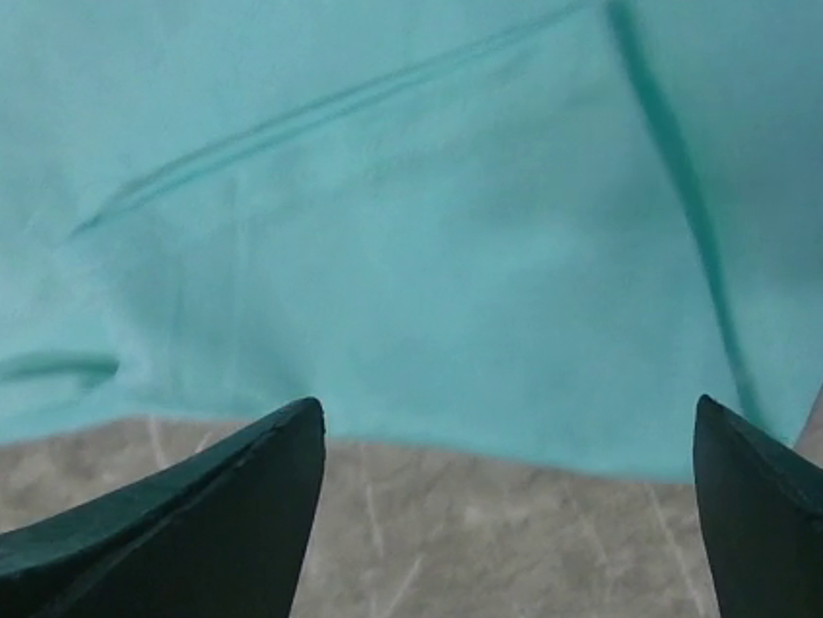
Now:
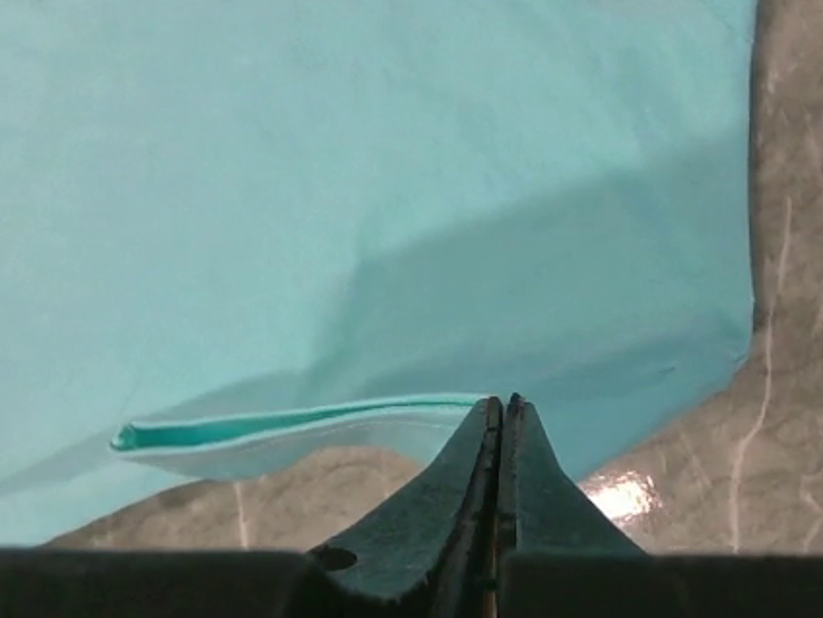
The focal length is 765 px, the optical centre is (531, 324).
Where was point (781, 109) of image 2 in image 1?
out of view
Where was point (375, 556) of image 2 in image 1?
on the gripper
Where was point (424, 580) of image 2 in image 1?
on the gripper
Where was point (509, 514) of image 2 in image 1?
on the gripper
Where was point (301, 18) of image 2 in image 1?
out of view
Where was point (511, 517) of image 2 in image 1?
on the gripper
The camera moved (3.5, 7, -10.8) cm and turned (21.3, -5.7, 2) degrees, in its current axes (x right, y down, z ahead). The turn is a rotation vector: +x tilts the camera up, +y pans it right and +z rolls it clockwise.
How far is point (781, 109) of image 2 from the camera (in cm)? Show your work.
Same point in image 1: out of view, so can't triangulate
Depth by eye ≈ 26.0 cm
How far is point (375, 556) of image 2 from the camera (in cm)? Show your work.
Same point in image 1: it moves with the camera, so can't triangulate
Depth by eye ≈ 7.4 cm
